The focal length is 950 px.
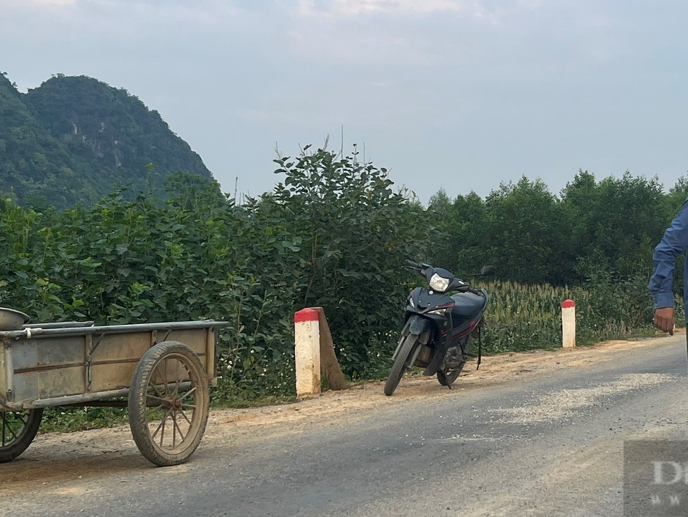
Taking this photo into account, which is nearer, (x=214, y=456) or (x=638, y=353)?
(x=214, y=456)

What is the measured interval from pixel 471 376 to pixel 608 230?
48.9 meters

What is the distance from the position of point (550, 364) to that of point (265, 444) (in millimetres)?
8099

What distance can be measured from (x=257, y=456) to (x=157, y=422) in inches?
68.4

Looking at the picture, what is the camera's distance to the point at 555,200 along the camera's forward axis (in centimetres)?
7084

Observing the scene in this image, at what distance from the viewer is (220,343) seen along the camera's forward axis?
11292mm

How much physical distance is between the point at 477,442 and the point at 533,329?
14.3 metres

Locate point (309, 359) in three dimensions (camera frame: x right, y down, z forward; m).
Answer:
(-0.38, 1.13, 10.81)

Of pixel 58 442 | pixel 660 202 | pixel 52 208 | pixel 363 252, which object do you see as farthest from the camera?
pixel 660 202

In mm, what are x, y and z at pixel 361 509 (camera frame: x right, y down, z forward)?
(95, 1297, 4977)

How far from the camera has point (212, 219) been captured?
1168cm

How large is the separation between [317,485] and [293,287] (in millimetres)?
6890

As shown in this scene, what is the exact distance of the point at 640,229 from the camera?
58965mm

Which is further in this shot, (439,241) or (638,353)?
(638,353)

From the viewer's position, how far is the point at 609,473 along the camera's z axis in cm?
556

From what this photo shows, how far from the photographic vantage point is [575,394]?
9542 mm

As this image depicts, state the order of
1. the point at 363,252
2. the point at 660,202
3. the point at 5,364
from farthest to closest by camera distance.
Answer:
1. the point at 660,202
2. the point at 363,252
3. the point at 5,364

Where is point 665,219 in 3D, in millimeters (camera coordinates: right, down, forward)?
(20589, -2431, 58639)

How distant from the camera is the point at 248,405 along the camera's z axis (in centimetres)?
993

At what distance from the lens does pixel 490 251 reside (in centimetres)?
6526

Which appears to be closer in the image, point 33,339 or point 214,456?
point 33,339

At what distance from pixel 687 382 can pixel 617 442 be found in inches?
170

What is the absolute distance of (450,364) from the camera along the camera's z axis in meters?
10.8
